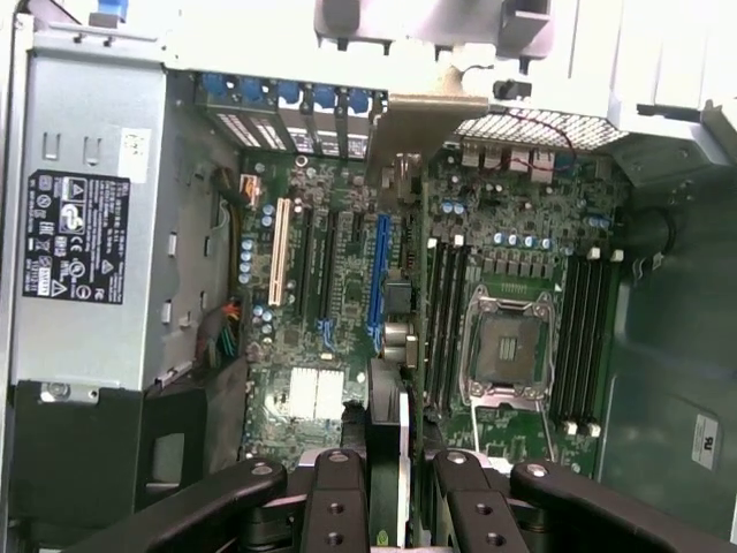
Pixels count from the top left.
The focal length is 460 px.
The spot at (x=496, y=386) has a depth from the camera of 0.38 m.
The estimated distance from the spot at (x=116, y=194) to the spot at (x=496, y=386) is 0.31 m.
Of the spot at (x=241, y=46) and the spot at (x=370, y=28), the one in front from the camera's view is the spot at (x=241, y=46).
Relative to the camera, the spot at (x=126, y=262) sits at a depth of 0.23 m.
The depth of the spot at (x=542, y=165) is 0.35 m.
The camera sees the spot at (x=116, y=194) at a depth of 0.23 m.
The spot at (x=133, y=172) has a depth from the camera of 0.23 m.
